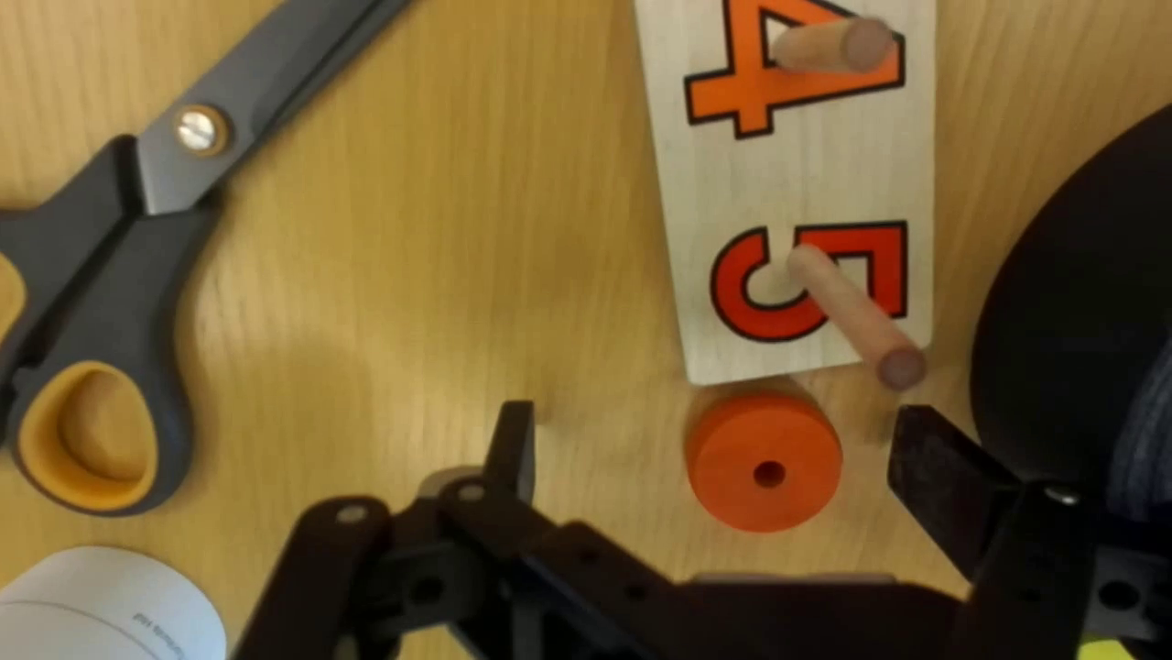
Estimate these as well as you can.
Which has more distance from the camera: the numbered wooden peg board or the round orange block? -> round orange block
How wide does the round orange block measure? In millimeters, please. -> 36
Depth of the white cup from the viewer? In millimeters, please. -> 165
